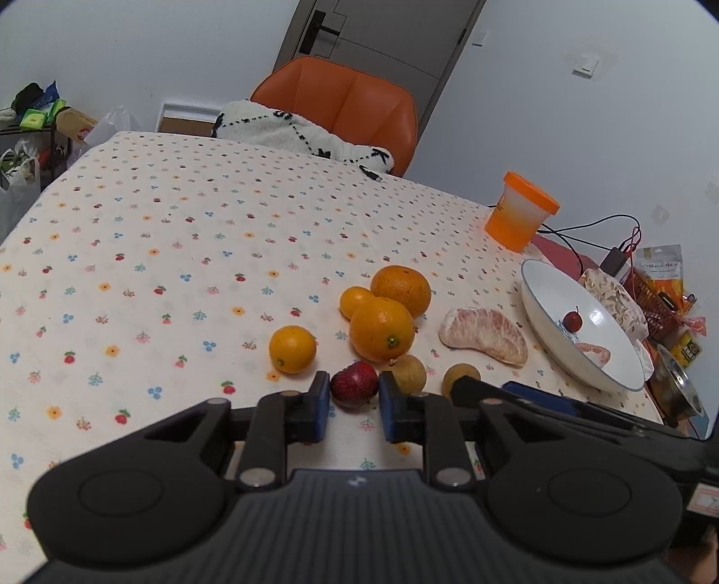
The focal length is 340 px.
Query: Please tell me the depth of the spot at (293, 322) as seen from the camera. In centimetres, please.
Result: 20.6 cm
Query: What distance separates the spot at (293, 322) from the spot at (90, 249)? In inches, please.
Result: 6.2 in
